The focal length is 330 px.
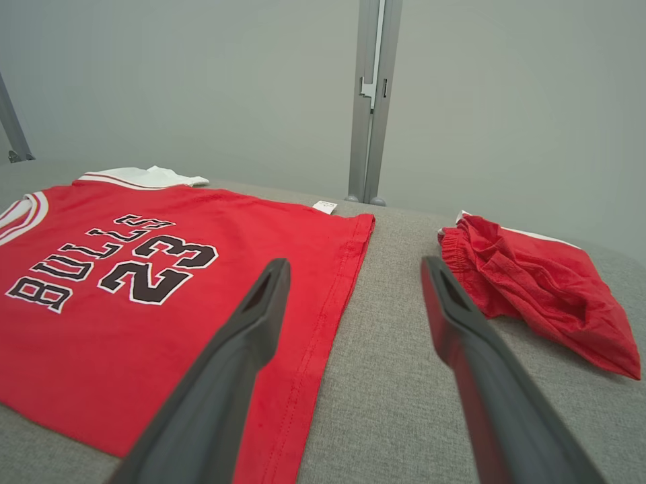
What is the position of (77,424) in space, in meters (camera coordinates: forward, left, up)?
(0.196, 0.144, -0.107)

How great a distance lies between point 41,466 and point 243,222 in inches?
9.61

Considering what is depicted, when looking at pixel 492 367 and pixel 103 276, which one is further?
pixel 103 276

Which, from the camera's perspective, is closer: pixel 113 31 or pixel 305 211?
pixel 305 211

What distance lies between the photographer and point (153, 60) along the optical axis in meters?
0.689

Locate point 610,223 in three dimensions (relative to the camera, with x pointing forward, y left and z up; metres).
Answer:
(0.598, -0.559, 0.036)

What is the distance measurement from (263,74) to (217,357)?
0.679m

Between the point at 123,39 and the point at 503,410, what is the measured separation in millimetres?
883

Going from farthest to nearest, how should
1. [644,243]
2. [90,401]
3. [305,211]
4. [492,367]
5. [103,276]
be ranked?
1. [644,243]
2. [305,211]
3. [103,276]
4. [90,401]
5. [492,367]

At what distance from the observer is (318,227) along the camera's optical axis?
377mm

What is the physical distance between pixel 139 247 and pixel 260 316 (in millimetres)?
288

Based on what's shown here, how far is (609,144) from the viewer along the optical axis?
1.746 ft

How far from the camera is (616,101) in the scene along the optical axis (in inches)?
19.58

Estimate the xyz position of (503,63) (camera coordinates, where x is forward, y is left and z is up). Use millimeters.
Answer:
(526, -301, 300)

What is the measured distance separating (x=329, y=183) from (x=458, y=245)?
49.9cm

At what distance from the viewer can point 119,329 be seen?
24.3 cm

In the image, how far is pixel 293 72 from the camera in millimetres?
627

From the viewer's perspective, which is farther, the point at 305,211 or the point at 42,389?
the point at 305,211

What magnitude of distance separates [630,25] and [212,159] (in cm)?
80.6

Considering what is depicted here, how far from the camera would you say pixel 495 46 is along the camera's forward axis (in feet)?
1.696

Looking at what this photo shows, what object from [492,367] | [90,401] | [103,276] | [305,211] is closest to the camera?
[492,367]

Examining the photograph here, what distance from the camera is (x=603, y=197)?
0.578 m

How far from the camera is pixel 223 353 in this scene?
7.5 centimetres
